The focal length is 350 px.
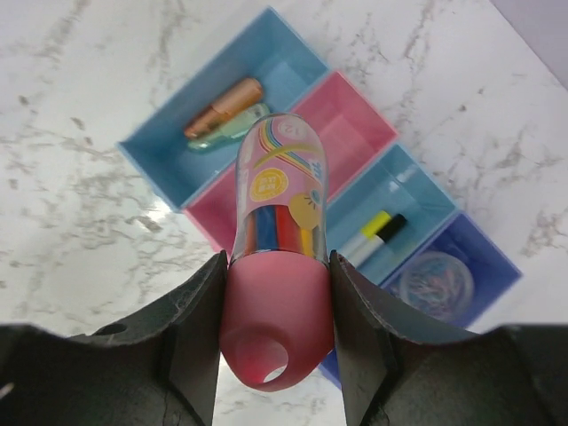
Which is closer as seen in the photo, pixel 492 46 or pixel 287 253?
pixel 287 253

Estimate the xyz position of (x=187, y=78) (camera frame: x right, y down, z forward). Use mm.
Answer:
(-95, -136, 348)

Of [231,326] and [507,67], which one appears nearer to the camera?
[231,326]

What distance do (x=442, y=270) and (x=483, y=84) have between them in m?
0.191

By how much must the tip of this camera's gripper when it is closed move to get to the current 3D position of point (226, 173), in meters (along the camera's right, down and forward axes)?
(-0.042, -0.053, 0.126)

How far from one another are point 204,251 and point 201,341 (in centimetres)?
25.8

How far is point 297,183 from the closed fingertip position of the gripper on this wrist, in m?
0.035

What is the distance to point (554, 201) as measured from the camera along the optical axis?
13.38 inches

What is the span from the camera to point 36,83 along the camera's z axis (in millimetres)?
351

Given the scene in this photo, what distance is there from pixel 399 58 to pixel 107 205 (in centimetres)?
32.9

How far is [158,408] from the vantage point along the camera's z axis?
6.8 centimetres

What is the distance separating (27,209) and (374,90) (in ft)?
1.222

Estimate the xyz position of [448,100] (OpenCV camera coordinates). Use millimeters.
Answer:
(165, -112, 342)

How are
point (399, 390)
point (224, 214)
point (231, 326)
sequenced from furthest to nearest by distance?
1. point (224, 214)
2. point (231, 326)
3. point (399, 390)

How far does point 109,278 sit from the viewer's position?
0.351 meters

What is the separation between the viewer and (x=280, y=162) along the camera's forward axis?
158mm

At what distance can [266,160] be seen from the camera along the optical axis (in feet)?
0.531

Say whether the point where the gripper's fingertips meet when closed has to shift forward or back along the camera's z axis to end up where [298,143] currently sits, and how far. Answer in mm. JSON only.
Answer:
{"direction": "forward", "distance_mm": 20}

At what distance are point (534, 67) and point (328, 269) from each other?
350 millimetres

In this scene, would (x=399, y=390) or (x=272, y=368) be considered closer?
(x=399, y=390)

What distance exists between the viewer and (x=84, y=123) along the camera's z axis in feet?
1.150

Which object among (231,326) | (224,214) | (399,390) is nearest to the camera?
(399,390)

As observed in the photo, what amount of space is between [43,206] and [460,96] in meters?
0.436

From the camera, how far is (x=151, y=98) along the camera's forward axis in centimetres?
34.9

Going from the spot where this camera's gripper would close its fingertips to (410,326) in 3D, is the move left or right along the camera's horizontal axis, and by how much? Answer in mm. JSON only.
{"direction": "right", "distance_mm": 29}

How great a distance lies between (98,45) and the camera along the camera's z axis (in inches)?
13.76

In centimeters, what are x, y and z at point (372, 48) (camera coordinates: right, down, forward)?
(8.9, -16.5, 34.3)
